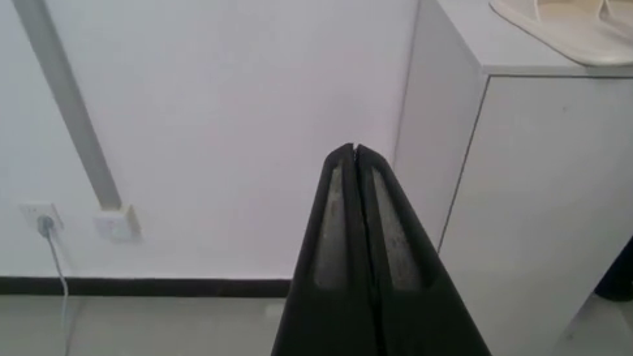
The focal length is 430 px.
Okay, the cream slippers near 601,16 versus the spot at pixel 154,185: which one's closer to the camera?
cream slippers near 601,16

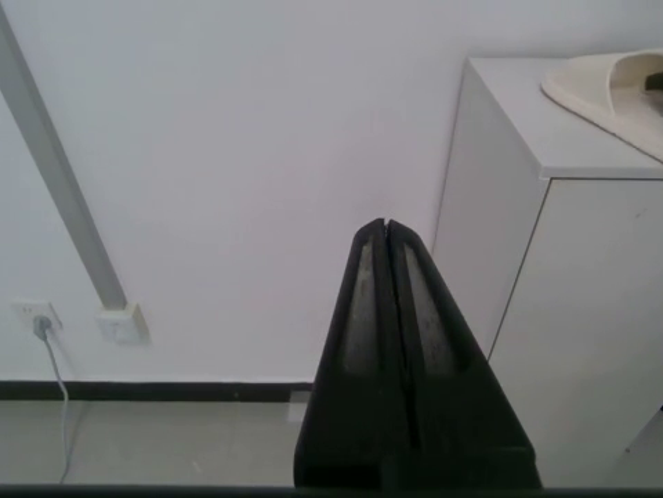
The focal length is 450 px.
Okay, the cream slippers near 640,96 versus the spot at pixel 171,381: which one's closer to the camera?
cream slippers near 640,96

